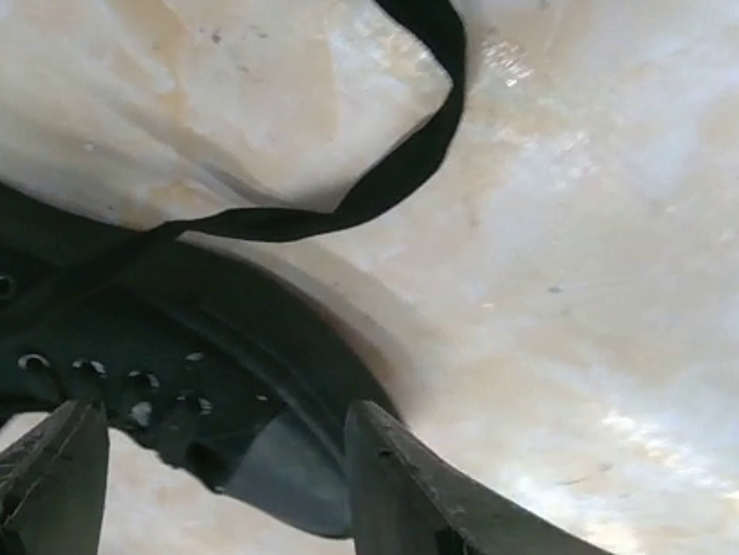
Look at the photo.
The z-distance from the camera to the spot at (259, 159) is 20.3 cm.
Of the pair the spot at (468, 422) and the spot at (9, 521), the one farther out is the spot at (468, 422).
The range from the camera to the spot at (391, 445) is 11.6 cm.
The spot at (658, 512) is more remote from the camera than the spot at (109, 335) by 5.7 cm.
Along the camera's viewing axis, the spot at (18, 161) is 22.9 cm out.
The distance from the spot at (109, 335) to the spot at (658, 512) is 18.5 cm.
